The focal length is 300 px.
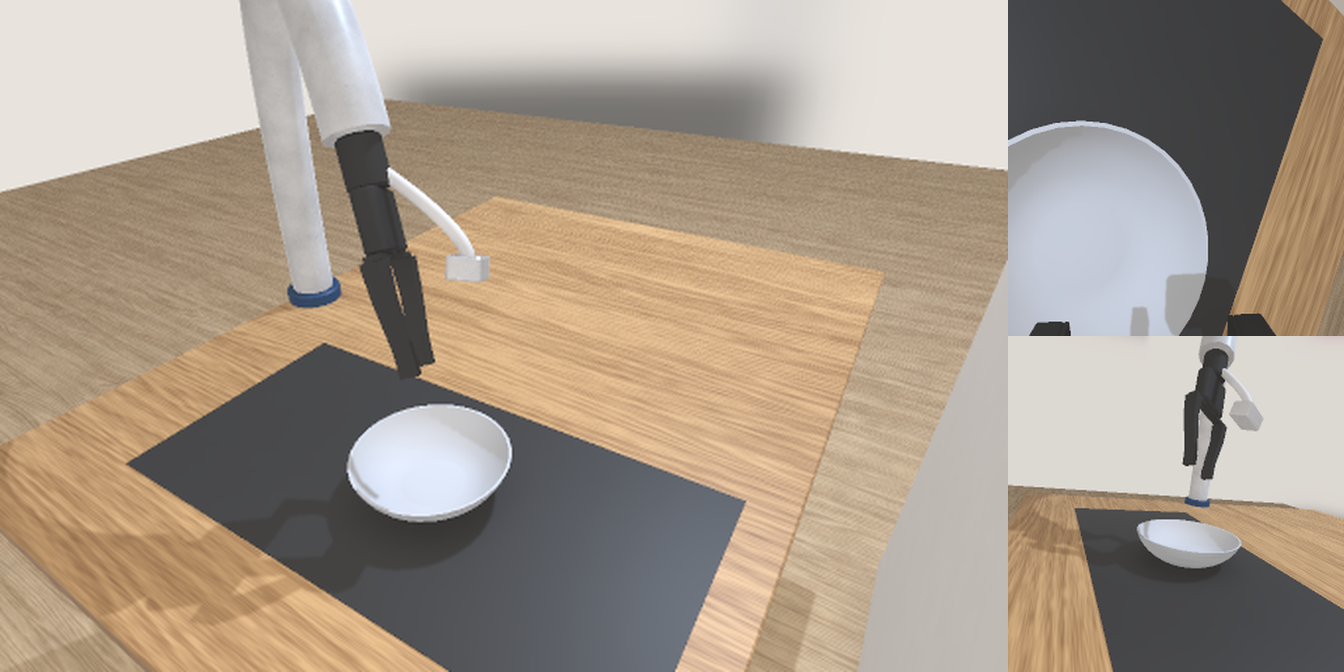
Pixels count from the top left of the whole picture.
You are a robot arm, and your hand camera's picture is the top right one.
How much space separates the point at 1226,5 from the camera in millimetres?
303

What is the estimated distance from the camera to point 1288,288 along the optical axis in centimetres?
32.0

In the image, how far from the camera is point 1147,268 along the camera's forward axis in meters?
0.233

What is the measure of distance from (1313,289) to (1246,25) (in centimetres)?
28.7

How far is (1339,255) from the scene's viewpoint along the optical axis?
361 mm

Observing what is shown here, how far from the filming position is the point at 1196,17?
0.286 meters

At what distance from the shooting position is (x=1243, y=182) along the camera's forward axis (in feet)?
0.980

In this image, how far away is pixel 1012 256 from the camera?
189mm

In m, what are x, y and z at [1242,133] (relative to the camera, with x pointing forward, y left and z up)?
(0.302, -0.062, 0.031)

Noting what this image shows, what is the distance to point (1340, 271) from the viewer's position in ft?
4.698

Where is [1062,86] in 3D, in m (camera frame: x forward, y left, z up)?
(0.222, 0.087, 0.060)

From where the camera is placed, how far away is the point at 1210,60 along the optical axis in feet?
0.949

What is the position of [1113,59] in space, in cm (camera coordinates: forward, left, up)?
(24.4, 5.2, 8.5)
